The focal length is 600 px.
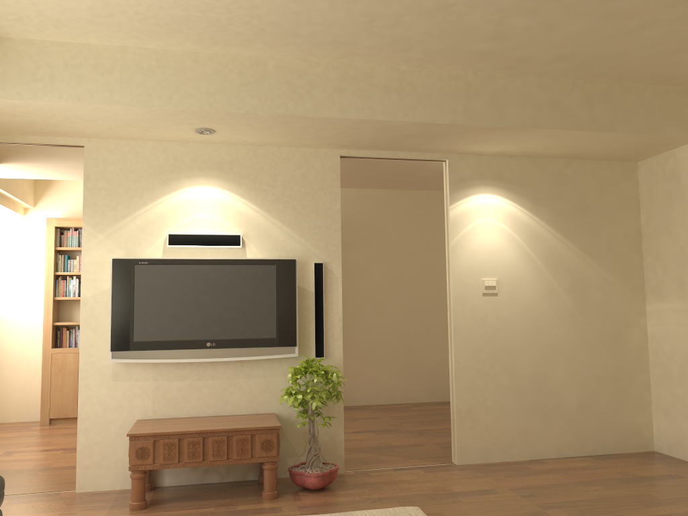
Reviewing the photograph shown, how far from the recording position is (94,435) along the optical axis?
4.33 m

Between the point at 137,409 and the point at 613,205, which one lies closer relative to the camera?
the point at 137,409

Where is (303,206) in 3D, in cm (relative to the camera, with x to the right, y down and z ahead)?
(-33, -41, 481)

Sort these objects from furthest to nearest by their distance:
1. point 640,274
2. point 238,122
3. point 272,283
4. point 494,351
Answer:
point 640,274
point 494,351
point 272,283
point 238,122

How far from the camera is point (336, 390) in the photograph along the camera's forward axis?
4.36 metres

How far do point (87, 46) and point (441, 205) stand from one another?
565cm

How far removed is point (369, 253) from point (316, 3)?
5.11 m

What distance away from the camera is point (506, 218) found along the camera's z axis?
517 cm

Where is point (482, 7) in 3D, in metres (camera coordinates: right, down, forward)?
(0.80, -1.44, 3.43)

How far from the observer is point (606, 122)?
4.55 m

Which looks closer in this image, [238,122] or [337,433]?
[238,122]

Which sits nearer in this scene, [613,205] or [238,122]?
[238,122]

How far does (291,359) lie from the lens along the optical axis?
4.68 m

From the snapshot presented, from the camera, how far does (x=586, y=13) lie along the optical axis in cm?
352

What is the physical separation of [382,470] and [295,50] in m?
3.24

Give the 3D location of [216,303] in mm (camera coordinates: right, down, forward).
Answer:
(-963, 341, 4483)

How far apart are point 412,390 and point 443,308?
1222mm

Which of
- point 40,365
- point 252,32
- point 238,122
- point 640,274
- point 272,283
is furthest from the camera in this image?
point 40,365

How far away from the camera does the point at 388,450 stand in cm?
543

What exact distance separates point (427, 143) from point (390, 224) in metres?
3.60

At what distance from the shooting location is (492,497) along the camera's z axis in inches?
159

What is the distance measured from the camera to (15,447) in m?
5.80

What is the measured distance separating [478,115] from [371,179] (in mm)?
1887
